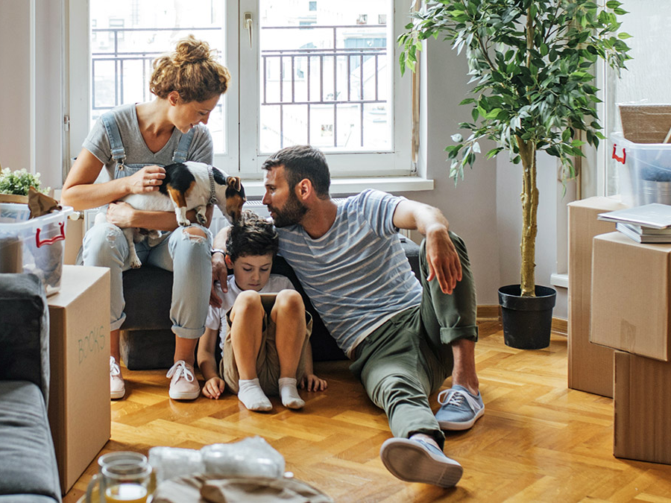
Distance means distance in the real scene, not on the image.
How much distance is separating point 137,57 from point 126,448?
2084 mm

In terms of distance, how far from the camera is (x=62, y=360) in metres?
2.02

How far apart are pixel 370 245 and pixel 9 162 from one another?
1700 millimetres

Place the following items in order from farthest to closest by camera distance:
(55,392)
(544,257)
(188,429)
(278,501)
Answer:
(544,257), (188,429), (55,392), (278,501)

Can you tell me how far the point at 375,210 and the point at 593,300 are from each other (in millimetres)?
676

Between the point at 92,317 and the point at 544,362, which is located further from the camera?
the point at 544,362

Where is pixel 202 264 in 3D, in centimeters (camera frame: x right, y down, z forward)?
(-41, 4, 287)

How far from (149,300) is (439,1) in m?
1.46

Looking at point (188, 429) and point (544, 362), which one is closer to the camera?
point (188, 429)

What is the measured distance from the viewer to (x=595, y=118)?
3.44 metres

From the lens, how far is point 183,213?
2.85 m

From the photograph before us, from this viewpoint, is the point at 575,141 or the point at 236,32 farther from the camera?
the point at 236,32

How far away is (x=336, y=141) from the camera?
4.18 meters

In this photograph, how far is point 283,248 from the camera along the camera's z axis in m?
2.94

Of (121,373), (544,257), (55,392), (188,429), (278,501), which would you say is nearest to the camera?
(278,501)

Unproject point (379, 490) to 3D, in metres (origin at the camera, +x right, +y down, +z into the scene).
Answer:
(0.10, 0.54, 2.11)

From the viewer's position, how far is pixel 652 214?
7.97 ft

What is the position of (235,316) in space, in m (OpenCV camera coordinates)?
(-0.29, 0.19, 2.74)

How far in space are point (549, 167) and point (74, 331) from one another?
227 cm

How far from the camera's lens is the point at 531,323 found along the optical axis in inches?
137

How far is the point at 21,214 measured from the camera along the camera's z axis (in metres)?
2.17

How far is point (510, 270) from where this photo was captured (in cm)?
411

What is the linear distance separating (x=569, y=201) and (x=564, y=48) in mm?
700
